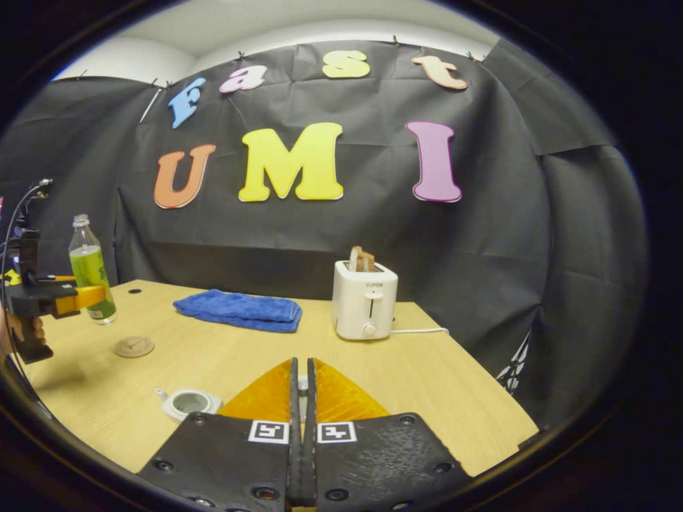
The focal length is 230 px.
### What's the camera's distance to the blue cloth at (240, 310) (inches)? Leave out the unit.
21.0

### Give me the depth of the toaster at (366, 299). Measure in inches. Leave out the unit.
18.1

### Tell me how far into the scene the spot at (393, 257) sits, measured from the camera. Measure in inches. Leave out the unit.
27.1

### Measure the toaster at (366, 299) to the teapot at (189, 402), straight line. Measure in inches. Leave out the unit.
15.0

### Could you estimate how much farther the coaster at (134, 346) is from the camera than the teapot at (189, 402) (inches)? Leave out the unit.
4.5

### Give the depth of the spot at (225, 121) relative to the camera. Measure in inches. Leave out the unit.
26.9

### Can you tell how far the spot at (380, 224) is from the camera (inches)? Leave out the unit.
26.1

